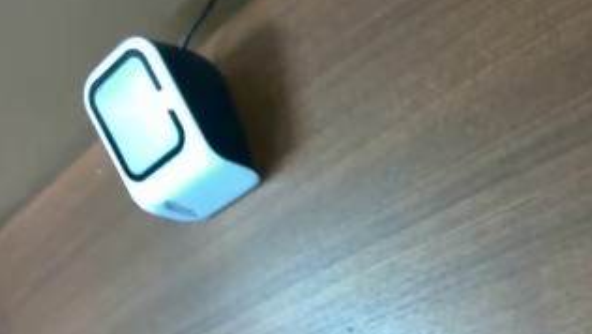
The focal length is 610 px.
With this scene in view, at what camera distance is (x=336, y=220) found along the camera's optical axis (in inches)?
16.57

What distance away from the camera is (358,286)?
1.318ft

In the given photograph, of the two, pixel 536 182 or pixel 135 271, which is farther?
pixel 135 271

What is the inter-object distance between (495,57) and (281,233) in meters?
0.200

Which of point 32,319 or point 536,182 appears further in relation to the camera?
point 32,319

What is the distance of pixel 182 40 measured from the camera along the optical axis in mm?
537

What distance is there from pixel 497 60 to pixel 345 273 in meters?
0.171

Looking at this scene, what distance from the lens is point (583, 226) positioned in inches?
12.13

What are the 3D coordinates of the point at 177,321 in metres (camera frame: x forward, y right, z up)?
(0.521, -0.096, -0.128)

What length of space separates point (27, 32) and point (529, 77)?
375mm

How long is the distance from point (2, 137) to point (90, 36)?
160 mm

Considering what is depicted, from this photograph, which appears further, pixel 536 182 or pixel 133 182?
pixel 133 182

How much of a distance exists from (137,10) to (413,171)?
260 millimetres

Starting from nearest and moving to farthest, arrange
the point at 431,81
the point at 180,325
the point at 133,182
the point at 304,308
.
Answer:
the point at 431,81, the point at 304,308, the point at 133,182, the point at 180,325

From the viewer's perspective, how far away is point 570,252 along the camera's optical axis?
311 mm

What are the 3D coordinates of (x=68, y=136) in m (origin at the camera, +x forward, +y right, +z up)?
(0.626, -0.217, 0.030)

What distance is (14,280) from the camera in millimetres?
712

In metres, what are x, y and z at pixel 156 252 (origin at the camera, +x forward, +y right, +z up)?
(0.550, -0.119, -0.074)

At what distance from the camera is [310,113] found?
448 millimetres

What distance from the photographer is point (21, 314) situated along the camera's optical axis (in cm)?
69.4

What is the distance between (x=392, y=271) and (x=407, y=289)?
0.016 meters

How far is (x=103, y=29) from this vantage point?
50.9 cm

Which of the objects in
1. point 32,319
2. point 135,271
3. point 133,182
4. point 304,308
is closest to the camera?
point 304,308
